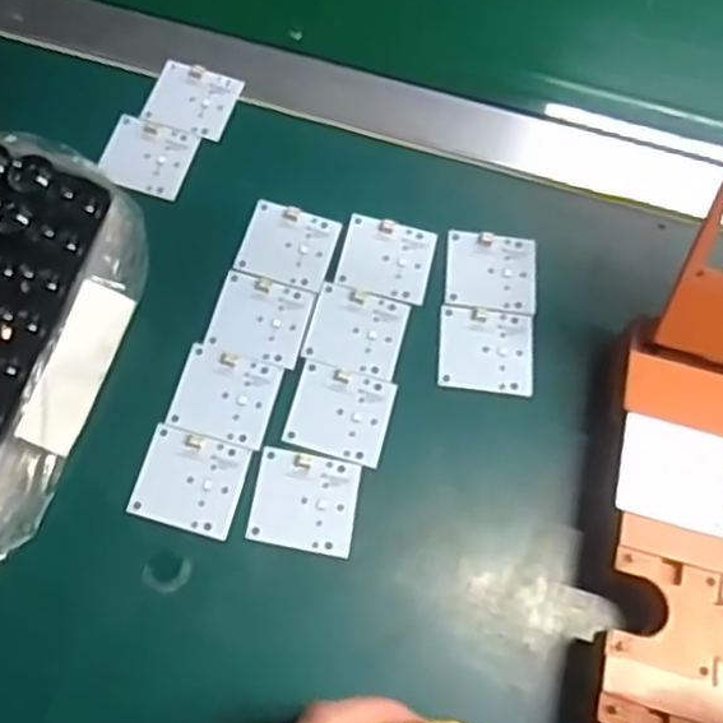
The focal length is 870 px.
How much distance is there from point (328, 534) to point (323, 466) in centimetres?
3.2

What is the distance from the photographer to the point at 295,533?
0.40 meters

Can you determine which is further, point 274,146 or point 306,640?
point 274,146

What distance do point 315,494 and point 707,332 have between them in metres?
0.19

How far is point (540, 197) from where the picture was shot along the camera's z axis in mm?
491

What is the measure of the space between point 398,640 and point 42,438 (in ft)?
0.60

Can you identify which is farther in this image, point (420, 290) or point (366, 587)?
point (420, 290)

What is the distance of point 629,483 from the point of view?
1.299 ft

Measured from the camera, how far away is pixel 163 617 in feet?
1.27

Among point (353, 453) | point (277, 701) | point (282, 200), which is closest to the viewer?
point (277, 701)

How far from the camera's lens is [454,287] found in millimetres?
458

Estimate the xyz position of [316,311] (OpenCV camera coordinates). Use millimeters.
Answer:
(-23, -26, 445)

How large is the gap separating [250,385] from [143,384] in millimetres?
52

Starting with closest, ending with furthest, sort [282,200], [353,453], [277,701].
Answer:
[277,701] → [353,453] → [282,200]

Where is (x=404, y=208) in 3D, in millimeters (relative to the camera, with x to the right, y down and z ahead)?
(23, -84, 476)

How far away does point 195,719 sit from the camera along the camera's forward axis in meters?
0.37

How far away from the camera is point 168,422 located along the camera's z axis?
41.5cm

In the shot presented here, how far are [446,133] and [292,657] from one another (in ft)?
0.96

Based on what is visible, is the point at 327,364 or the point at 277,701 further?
the point at 327,364

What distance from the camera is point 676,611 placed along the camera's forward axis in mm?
381

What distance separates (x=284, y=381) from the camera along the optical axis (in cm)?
43.0

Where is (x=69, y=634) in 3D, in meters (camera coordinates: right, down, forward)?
(-0.128, 0.119, 0.384)

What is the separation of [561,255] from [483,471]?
0.419 ft
